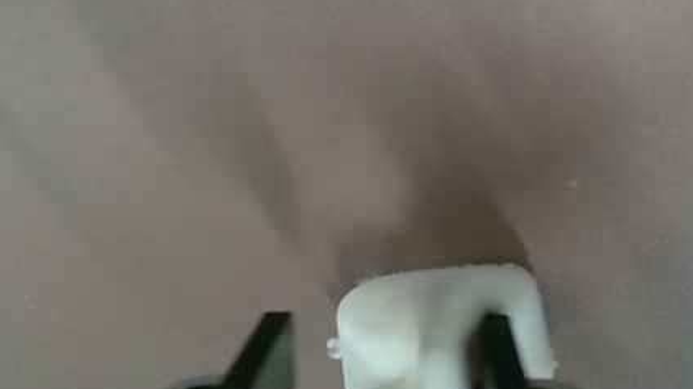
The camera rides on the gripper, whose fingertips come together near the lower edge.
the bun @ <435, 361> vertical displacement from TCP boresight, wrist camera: 1 cm up.
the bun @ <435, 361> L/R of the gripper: Right.
